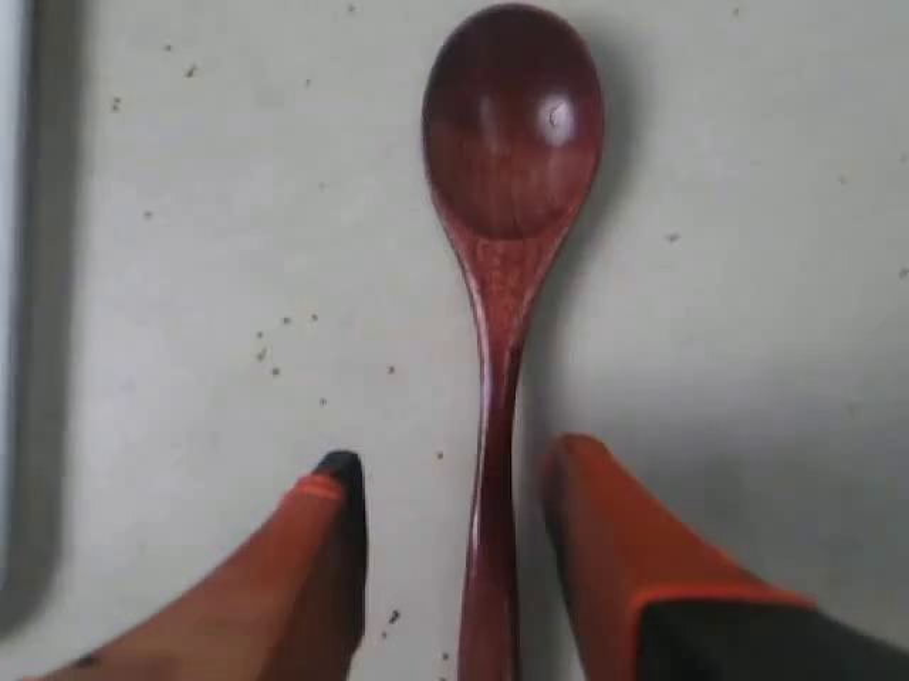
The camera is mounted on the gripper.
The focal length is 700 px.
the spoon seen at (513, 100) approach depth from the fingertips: 5.7cm
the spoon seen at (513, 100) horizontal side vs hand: right
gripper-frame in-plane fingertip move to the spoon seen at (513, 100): right 1.2cm, then up 6.4cm
